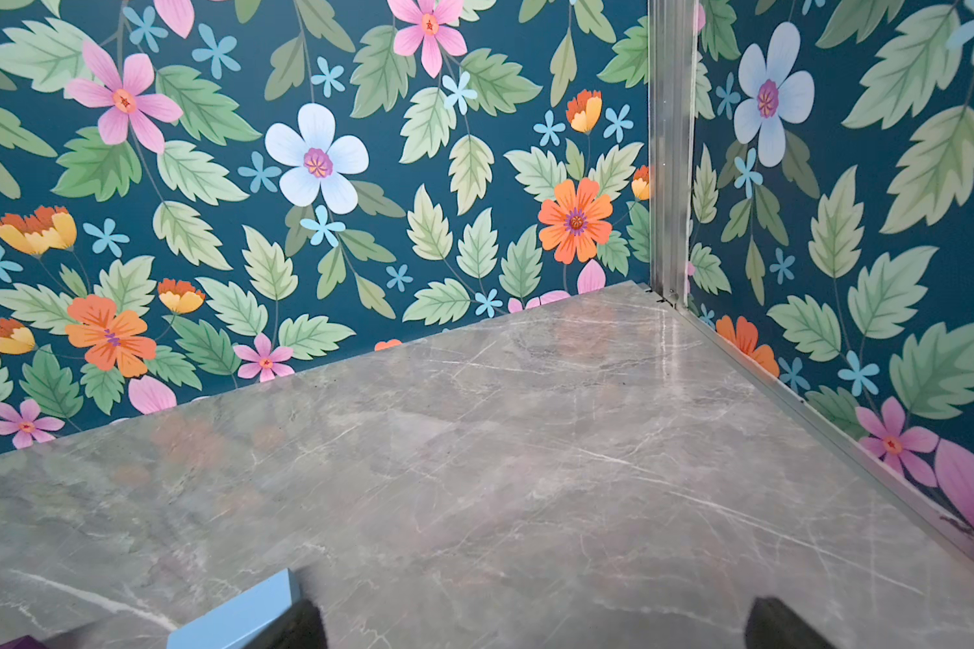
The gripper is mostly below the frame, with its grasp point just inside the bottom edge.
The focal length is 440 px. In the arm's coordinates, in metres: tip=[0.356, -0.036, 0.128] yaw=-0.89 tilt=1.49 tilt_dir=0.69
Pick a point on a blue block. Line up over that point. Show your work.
Blue block: at (202, 646)
Spot straight below the gripper: below the image
Gap right in the image ≈ -0.184 m
Gap up in the image ≈ 0.069 m
Image right, in the arm's axes = (cos(yaw), sin(yaw)) = (cos(-0.89), sin(-0.89)) = (0.629, -0.777)
Image up, in the arm's axes = (-sin(yaw), cos(yaw)) = (0.777, 0.629)
Move = gap right · image right + gap up · image up = -0.184 · (0.629, -0.777) + 0.069 · (0.777, 0.629) = (-0.062, 0.186) m
Goal = tip + move = (0.356, -0.036) + (-0.062, 0.186) = (0.294, 0.150) m
Distance to move = √((-0.062)² + 0.186²) = 0.196 m
Lined up already (within 0.02 m)? 0.196 ≥ 0.02, so no
